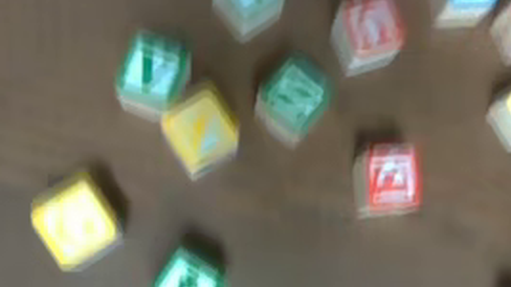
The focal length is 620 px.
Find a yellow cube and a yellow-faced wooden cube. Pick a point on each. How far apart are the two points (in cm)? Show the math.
Yellow cube: pixel (77, 226), depth ≈ 29.9 cm
Yellow-faced wooden cube: pixel (196, 123), depth ≈ 32.1 cm
Difference across the image ≈ 7.3 cm
Depth difference = 32.1 - 29.9 = 2.2 cm
Distance = sqrt(difference across the image^2 + depth difference^2) = sqrt(7.3^2 + 2.2^2) = 7.6 cm
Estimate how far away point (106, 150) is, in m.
0.338
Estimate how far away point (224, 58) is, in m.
0.362
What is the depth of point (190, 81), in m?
0.354
